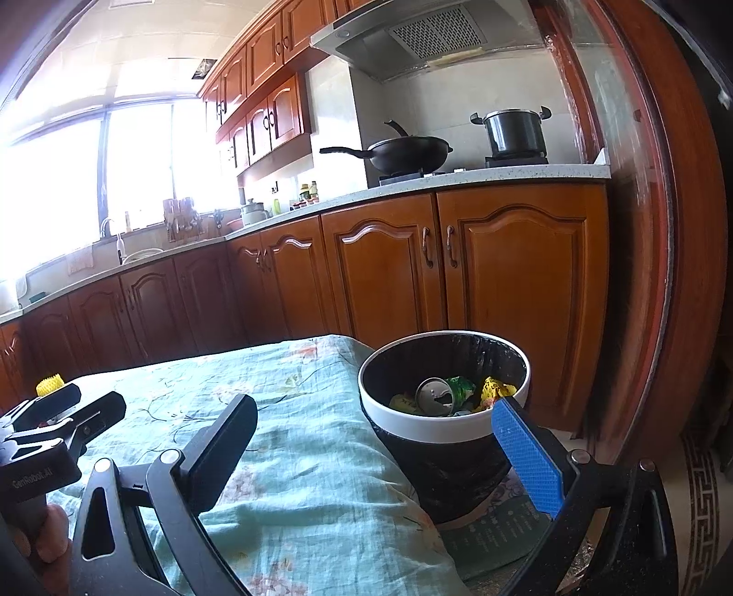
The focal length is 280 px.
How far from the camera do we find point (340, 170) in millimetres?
1207

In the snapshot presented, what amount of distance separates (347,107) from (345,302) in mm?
923

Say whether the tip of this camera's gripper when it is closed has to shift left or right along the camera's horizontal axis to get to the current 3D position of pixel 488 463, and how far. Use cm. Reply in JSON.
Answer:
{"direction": "right", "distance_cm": 11.6}

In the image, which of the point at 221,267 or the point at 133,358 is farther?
the point at 221,267

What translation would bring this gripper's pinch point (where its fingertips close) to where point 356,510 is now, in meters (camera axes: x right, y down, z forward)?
(-0.012, 0.103, 0.035)

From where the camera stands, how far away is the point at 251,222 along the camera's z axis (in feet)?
5.485

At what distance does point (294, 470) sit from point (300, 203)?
1.623m

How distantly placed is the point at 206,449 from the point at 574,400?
0.856 metres

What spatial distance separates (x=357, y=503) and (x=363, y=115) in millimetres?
1393

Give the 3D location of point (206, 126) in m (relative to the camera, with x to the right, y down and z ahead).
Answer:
(-1.339, -1.525, 1.614)

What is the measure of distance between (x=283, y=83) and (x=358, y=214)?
115.2cm

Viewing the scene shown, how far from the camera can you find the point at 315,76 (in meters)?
1.076

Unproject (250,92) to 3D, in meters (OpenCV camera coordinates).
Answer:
(-0.737, -1.351, 1.199)

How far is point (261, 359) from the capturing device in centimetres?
45.9

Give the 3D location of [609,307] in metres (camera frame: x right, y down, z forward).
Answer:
(0.656, -0.019, 0.569)

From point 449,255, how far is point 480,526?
0.635 metres

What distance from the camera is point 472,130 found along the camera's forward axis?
1.009m

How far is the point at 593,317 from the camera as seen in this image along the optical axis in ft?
1.736

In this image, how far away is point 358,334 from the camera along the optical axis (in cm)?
105.5

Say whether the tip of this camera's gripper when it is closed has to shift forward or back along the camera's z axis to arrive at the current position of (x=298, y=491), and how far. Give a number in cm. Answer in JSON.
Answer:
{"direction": "forward", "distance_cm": 6.0}

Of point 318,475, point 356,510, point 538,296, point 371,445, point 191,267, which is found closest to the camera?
point 356,510

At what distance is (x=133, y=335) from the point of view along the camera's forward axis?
3.714 ft

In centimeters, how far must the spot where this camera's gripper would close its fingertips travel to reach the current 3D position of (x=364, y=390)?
16.6

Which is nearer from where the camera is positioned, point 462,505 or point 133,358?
point 462,505

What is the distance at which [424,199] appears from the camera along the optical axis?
71.1cm

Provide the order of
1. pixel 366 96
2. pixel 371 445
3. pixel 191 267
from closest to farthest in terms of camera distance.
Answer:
pixel 371 445 → pixel 366 96 → pixel 191 267

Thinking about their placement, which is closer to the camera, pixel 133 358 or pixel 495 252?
pixel 495 252
